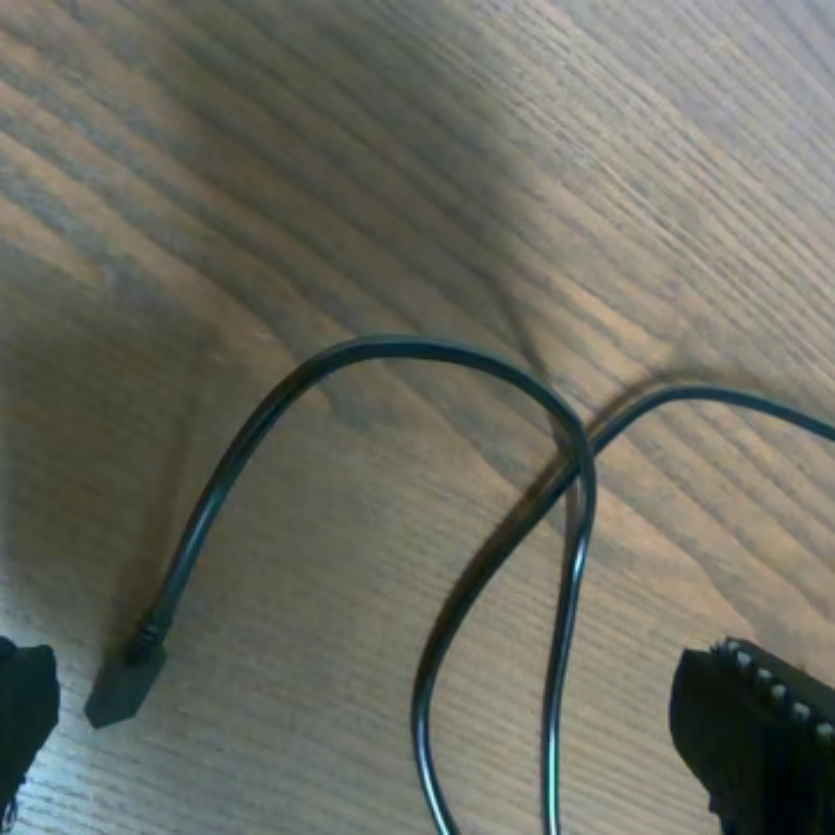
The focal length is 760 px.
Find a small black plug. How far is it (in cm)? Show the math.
Position in the image: (128, 671)
Endpoints: (100, 726), (149, 634)
Span in the image = sqrt((149 - 100)**2 + (726 - 634)**2) = 104 px
True span ~ 2.3 cm
Depth = focal length * true span / span in the image = 760 * 2.3 / 104 = 16.8 cm
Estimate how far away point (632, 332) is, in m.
0.228
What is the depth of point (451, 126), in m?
0.208
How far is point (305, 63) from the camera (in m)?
0.194
